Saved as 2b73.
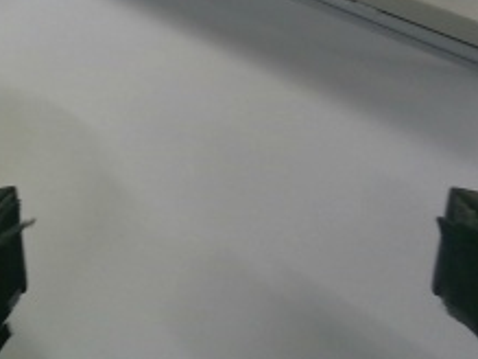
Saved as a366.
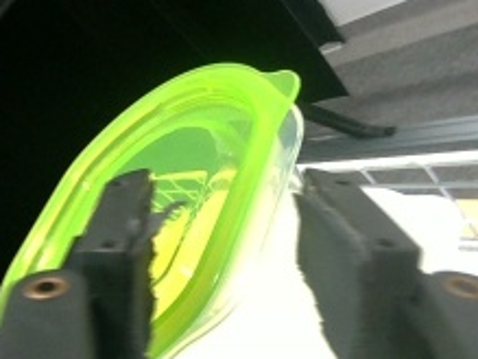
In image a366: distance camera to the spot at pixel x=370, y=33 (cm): 187.1
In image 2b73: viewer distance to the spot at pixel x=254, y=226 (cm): 15.1
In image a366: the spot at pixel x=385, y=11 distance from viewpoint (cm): 189.4
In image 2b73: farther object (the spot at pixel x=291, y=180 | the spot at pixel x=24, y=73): spot at pixel x=24, y=73
